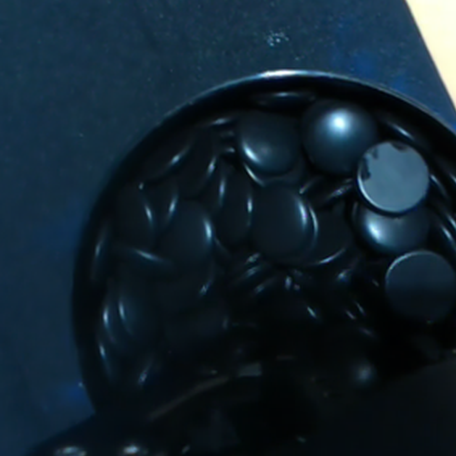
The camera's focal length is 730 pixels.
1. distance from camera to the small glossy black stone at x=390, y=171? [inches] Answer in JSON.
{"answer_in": 8.1}
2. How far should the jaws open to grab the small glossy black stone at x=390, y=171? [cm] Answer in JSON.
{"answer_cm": 2.0}
